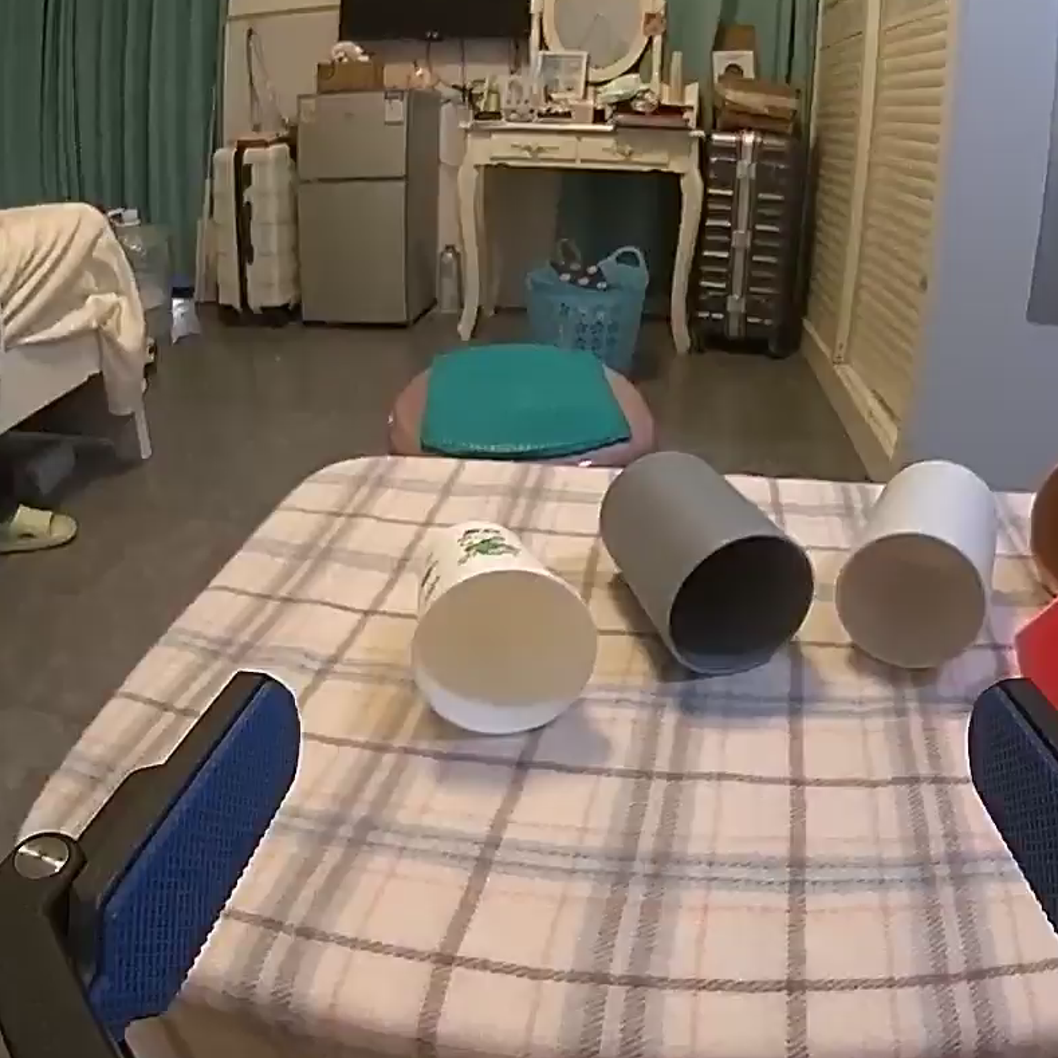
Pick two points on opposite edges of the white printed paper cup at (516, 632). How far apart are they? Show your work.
Real size ≈ 7.1 cm
Edge pixels: (415, 618), (597, 643)
Apparent size = √((597 - 415)² + (643 - 618)²) = 184 px
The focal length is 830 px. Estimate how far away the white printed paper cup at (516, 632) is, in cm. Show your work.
Depth = focal length · real size / apparent size = 830 · 7.1 / 184 = 32.0 cm
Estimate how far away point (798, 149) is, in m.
2.43
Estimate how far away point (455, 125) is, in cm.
272.4
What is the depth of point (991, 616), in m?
0.40
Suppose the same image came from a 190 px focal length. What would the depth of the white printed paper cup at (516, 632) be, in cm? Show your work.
Depth = focal length · real size / apparent size = 190 · 7.1 / 184 = 7.3 cm
